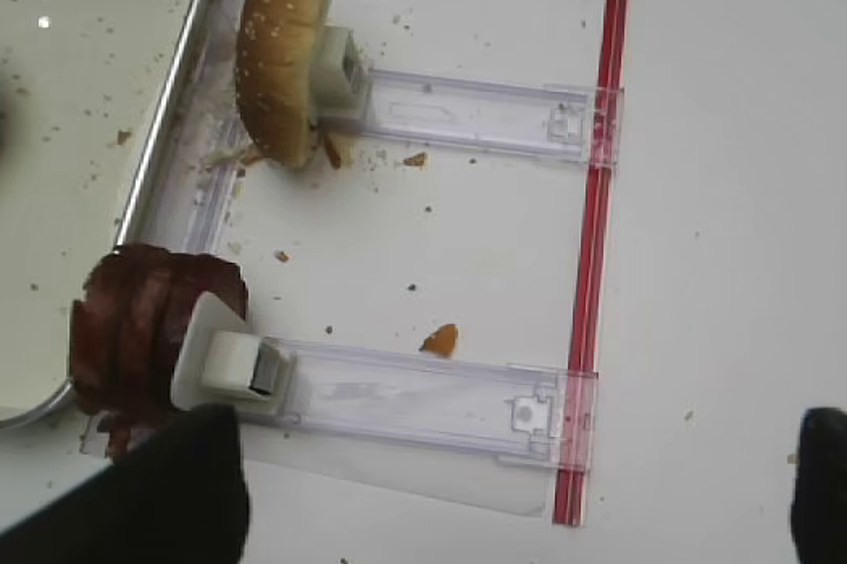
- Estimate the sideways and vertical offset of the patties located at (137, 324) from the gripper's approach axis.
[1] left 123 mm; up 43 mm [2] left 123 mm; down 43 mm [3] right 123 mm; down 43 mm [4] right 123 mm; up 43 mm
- 2
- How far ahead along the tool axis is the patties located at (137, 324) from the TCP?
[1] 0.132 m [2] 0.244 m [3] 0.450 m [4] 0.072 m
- 1
